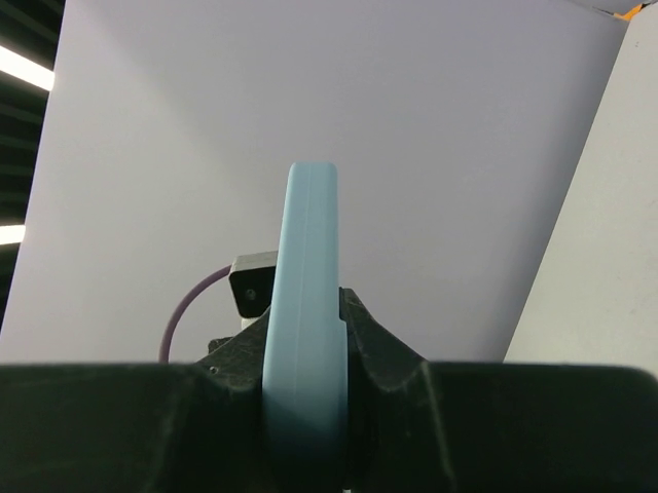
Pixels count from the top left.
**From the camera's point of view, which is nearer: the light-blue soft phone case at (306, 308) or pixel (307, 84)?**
light-blue soft phone case at (306, 308)

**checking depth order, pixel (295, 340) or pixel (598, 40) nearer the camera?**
pixel (295, 340)

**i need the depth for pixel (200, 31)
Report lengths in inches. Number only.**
27

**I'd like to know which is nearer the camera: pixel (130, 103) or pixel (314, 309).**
pixel (314, 309)

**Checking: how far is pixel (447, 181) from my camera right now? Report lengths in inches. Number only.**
29

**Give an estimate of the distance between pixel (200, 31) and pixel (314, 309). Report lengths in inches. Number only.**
30

